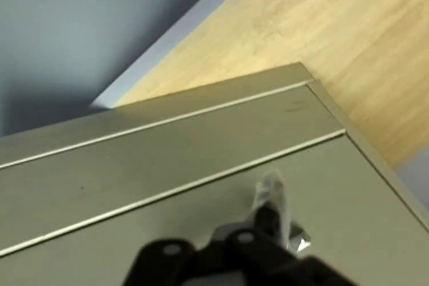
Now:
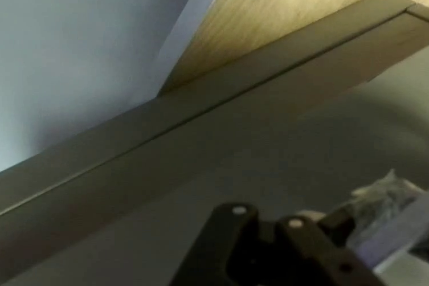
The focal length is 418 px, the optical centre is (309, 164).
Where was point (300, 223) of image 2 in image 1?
on the gripper
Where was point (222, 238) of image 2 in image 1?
on the gripper
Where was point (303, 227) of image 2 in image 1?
on the gripper
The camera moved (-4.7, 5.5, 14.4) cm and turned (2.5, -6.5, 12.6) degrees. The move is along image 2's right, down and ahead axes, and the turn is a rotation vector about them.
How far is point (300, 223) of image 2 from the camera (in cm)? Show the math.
Same point in image 1: it moves with the camera, so can't triangulate
Depth by eye ≈ 12.2 cm
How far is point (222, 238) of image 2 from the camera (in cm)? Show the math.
Same point in image 1: it moves with the camera, so can't triangulate
Depth by eye ≈ 11.2 cm
